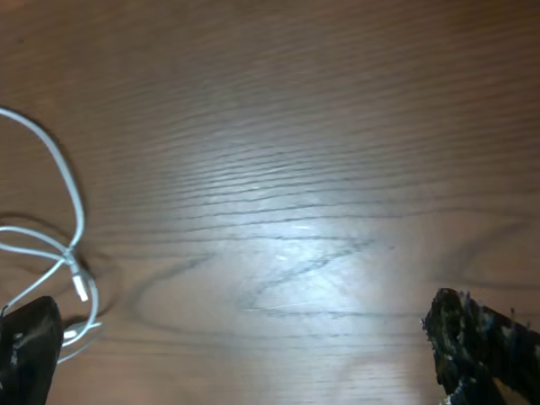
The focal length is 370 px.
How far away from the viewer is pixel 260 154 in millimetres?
222

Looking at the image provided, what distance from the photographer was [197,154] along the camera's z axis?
225 millimetres

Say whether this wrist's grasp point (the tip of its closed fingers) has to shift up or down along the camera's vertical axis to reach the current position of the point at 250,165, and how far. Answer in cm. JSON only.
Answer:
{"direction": "up", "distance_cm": 5.7}

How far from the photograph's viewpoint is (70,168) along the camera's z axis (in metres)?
0.23

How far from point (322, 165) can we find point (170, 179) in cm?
9.7

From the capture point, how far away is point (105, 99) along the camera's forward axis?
0.702ft

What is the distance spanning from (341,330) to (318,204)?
0.10m

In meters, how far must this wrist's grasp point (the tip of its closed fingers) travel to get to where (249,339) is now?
0.20

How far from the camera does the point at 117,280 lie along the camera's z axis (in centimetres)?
27.2

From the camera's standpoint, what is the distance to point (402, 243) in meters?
0.24

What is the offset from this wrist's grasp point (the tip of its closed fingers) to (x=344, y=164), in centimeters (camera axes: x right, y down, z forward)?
(5.3, -5.7, 12.6)

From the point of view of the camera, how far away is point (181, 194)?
0.24 metres

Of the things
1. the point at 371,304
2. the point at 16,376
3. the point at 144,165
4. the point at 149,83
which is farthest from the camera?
the point at 371,304

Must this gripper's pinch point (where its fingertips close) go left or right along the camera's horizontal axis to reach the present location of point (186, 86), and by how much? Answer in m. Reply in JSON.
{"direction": "left", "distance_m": 0.040}

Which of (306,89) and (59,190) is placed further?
(59,190)

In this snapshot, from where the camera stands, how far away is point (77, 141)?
22.7cm

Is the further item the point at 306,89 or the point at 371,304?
the point at 371,304

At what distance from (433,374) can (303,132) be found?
209 millimetres

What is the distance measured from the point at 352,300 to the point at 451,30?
173 millimetres

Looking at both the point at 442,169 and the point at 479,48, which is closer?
the point at 479,48

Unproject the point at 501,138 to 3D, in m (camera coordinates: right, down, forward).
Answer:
(0.124, -0.034, 0.208)

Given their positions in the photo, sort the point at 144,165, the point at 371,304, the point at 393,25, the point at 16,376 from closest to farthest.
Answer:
the point at 16,376, the point at 393,25, the point at 144,165, the point at 371,304

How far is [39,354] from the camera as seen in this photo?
79 mm

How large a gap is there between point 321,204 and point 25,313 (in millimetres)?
178

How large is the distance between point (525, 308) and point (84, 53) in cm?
31.9

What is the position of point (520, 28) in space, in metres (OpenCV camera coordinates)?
(0.120, -0.084, 0.186)

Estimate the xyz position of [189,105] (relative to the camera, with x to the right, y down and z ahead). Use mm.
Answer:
(-48, -58, 212)
